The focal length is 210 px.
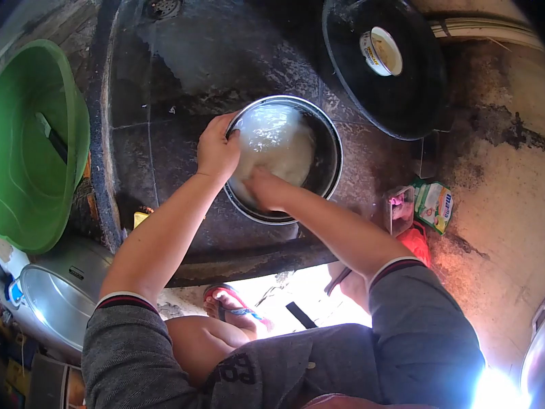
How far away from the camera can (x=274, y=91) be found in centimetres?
43.2

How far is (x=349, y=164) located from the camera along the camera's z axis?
55.5cm

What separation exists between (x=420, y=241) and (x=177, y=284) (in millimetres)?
793

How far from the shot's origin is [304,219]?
0.347 m

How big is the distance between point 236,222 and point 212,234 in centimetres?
7.0

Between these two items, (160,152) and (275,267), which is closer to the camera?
(160,152)

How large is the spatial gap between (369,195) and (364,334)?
0.503 metres

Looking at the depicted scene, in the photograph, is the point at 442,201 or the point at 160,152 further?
the point at 442,201

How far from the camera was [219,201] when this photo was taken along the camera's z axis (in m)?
0.492

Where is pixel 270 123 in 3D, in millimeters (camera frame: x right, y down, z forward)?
(-3, -164, 402)

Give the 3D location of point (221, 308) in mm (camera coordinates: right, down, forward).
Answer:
(-126, 261, 468)

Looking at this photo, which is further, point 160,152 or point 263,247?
point 263,247

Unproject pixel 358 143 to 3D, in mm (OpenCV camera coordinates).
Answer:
(243, -171, 539)

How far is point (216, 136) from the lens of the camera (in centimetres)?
29.4

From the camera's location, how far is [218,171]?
0.965 feet

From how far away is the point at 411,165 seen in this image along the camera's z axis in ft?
1.988

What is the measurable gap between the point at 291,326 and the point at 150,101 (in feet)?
2.442

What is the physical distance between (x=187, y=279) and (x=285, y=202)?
13.17 inches

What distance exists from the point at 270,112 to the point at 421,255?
2.422 ft

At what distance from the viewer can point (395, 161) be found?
1.943 ft

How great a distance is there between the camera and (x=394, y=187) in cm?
63.6
